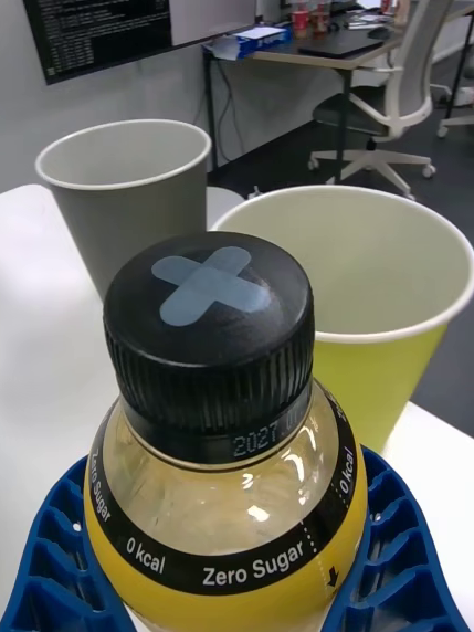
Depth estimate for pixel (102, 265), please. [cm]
That's 53.7 cm.
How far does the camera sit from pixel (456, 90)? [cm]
It's roughly 319.2 cm from the lens.
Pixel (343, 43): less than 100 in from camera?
yes
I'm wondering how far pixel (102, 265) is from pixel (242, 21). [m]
Around 1.936 m, point to point.
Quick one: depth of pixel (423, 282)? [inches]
Roughly 14.8 in.
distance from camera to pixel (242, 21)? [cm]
Somewhere near 196.1 cm.
